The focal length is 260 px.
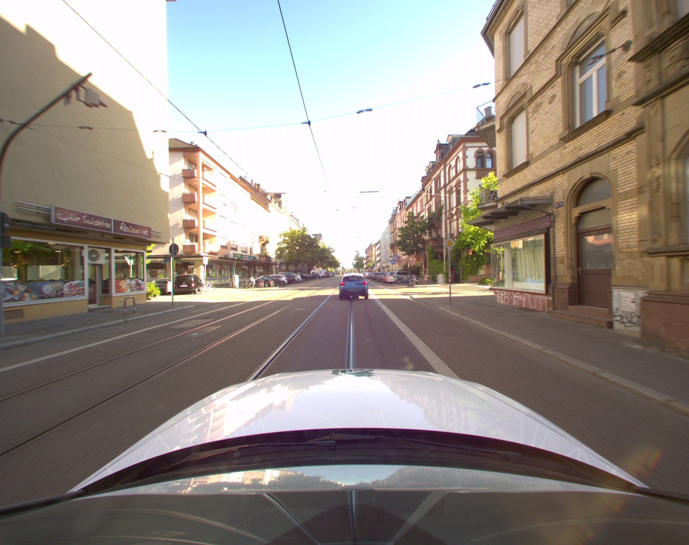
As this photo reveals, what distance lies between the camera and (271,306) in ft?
40.0

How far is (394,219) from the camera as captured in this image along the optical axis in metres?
74.1

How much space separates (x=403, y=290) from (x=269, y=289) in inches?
559

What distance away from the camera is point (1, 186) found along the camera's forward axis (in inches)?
268

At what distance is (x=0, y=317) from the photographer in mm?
8226

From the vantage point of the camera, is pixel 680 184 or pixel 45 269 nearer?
pixel 680 184

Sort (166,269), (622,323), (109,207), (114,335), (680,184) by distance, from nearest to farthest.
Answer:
(680,184) < (622,323) < (114,335) < (109,207) < (166,269)

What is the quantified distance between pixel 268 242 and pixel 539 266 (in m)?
47.2

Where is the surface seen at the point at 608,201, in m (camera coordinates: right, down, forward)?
(6.80, -1.80, 6.76)

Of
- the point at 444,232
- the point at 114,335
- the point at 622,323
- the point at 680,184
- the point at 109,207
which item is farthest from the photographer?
the point at 444,232

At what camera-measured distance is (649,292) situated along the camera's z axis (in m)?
4.77

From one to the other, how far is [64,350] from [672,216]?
40.0ft

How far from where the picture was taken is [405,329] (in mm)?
6880

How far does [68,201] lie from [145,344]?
26.3ft

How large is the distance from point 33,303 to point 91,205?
4018 mm

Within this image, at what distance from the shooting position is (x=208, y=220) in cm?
3238

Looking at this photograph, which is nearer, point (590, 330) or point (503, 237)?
point (590, 330)

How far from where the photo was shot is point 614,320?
19.8 ft

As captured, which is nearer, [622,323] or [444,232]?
[622,323]

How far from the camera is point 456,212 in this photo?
30634mm

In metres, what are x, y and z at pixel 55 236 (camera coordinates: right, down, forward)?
(-11.10, -1.27, 9.74)

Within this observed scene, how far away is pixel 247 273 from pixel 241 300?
28520 millimetres

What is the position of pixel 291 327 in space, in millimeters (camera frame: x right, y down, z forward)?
(-1636, 1580, 7333)
